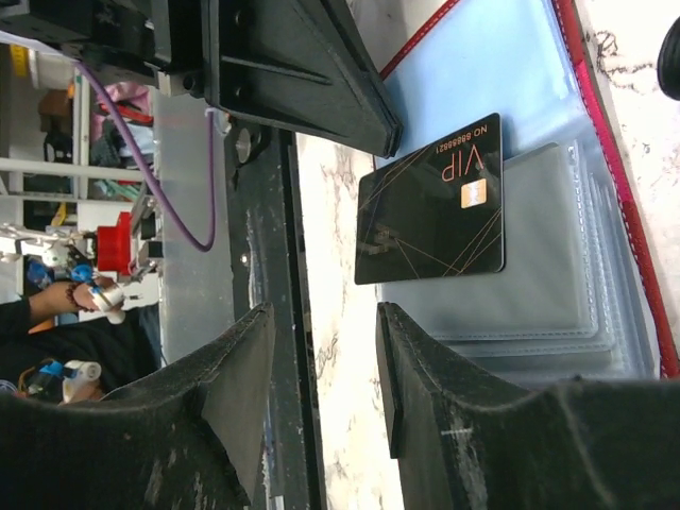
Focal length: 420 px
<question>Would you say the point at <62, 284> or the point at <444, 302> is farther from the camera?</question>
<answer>I think the point at <62, 284>.</answer>
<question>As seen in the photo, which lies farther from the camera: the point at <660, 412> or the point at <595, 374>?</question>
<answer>The more distant is the point at <595, 374>.</answer>
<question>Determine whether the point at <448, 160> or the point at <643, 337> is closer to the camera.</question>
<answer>The point at <643, 337> is in front.</answer>
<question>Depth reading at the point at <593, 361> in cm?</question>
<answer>The depth is 10.6 centimetres.</answer>
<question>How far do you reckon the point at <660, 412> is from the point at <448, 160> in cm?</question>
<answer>Straight line: 13.3 centimetres.</answer>
